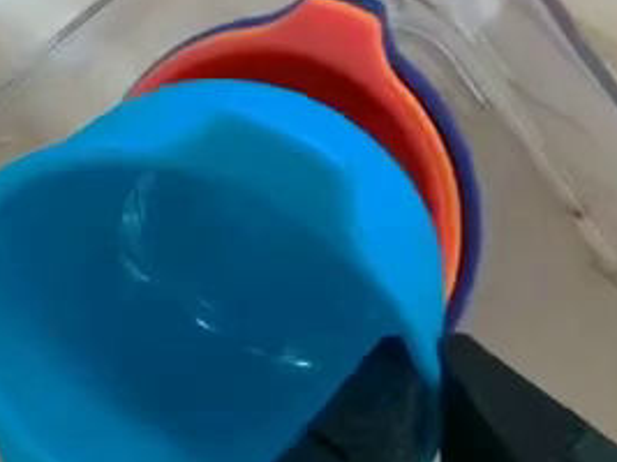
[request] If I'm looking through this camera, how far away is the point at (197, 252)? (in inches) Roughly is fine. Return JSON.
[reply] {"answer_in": 5}
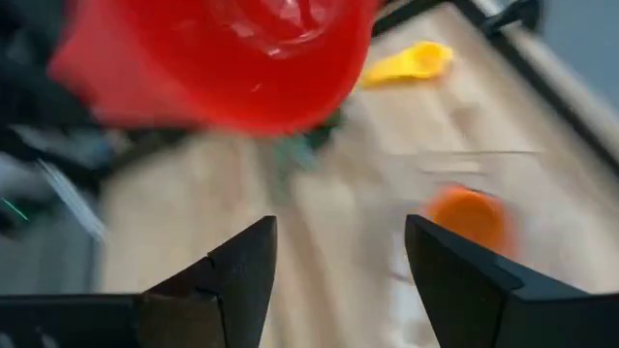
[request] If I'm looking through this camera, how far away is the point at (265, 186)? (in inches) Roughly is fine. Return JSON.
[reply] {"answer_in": 19}
